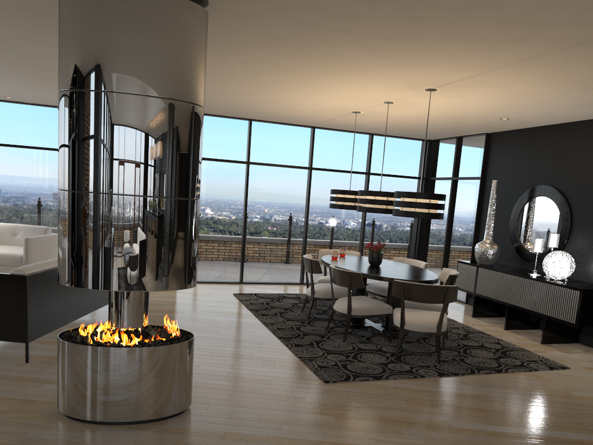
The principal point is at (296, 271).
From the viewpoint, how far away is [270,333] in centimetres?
577

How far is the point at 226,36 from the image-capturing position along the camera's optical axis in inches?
157

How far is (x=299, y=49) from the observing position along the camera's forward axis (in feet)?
13.7

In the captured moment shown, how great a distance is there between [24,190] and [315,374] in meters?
6.63

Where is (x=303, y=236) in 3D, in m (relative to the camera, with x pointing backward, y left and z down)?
(-8.99, -0.13, -0.62)

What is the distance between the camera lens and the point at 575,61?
396 cm

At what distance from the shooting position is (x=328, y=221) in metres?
9.09

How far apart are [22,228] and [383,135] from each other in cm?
605

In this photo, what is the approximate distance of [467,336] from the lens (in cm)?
618

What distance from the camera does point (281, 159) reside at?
8.64 metres

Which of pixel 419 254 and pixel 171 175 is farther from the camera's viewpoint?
pixel 419 254

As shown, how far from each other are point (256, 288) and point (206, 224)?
4.43ft

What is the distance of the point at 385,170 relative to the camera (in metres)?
9.26

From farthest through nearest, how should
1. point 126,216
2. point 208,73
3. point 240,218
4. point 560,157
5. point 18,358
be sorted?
point 240,218 → point 560,157 → point 208,73 → point 18,358 → point 126,216

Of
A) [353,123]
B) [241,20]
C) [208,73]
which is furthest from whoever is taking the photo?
[353,123]

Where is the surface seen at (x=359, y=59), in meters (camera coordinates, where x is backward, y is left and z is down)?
(-4.36, -0.54, -1.80)

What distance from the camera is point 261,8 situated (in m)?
3.32

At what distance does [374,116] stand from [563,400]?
450 centimetres

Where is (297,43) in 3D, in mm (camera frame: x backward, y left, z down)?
(-4010, -7, -1790)

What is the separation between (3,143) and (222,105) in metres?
3.89

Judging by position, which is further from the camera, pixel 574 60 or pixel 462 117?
pixel 462 117

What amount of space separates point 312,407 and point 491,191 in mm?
4883

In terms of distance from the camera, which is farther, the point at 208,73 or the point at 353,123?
the point at 353,123
